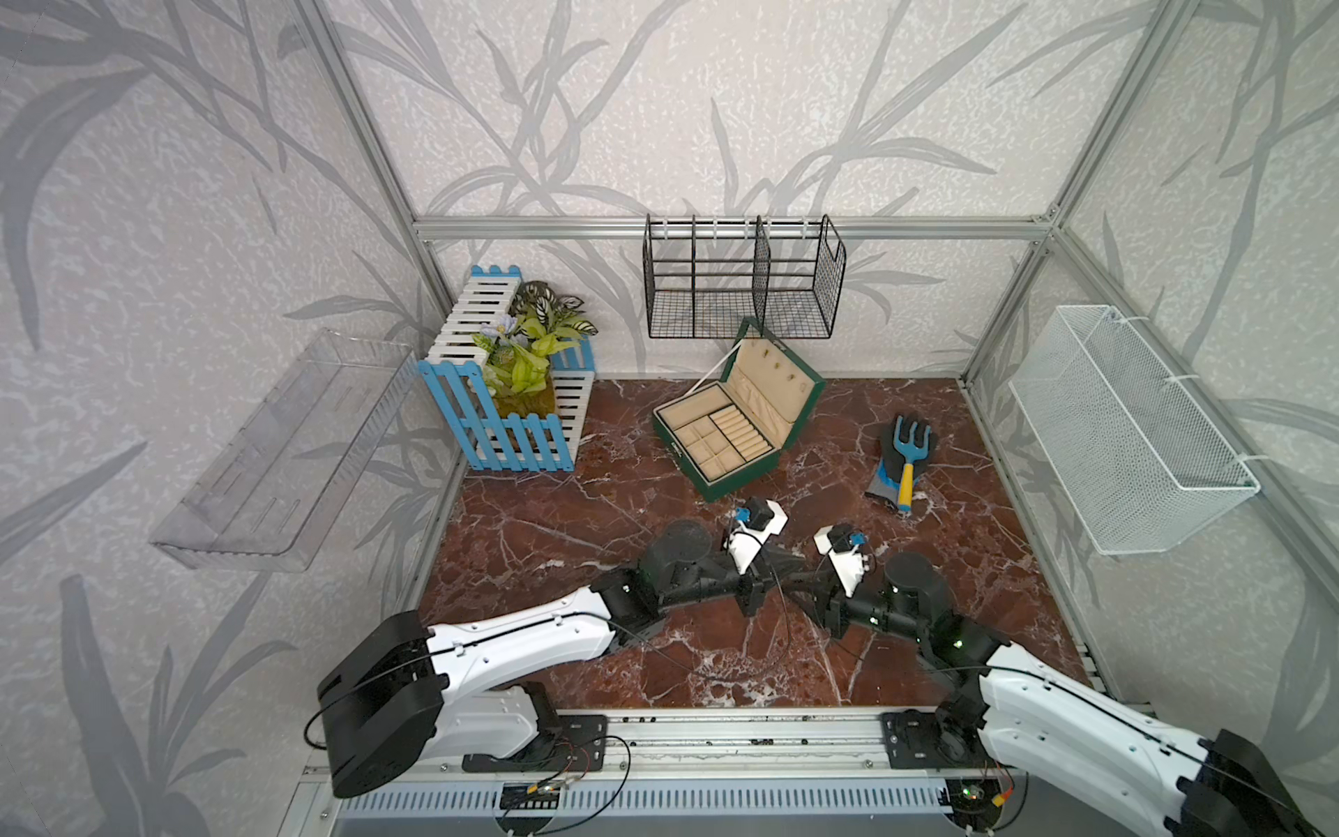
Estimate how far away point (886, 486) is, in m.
1.032
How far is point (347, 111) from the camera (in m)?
0.788
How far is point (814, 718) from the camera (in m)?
0.780
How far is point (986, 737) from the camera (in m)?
0.620
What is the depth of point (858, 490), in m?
1.033
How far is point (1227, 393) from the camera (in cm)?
67.1
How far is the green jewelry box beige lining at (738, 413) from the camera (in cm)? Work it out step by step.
Opposite edges: (680, 469), (796, 357)
True span ≈ 31.4 cm
Span in the image = √((796 - 680)² + (469 - 357)²) = 161 px
Focal length ≈ 510 px
Depth = focal length × true span / span in the image = 510 × 31.4 / 161 = 99.5 cm
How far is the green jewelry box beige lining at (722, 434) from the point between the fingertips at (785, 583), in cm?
36.2
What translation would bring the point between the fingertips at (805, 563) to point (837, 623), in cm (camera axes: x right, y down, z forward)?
4.3, 8.0, -0.2
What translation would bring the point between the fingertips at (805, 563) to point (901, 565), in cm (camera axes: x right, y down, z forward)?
10.9, -1.3, -5.4
